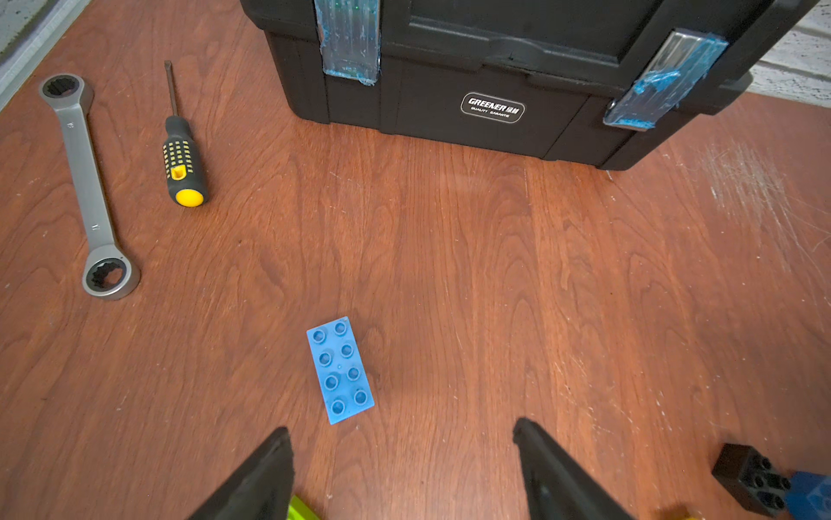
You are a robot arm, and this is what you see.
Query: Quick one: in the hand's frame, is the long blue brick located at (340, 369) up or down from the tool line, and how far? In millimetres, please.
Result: Move the gripper 67 millimetres down.
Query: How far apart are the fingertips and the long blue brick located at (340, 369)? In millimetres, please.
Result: Distance is 122 millimetres.
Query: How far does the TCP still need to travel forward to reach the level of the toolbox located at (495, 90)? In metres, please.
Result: 0.221 metres ahead.
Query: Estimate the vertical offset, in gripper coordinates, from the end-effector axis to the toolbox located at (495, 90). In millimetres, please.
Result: Move 99 millimetres up.
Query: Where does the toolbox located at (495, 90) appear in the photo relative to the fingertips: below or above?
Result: In the photo, the toolbox located at (495, 90) is above the fingertips.
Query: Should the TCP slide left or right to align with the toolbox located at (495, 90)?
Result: I'd say right.
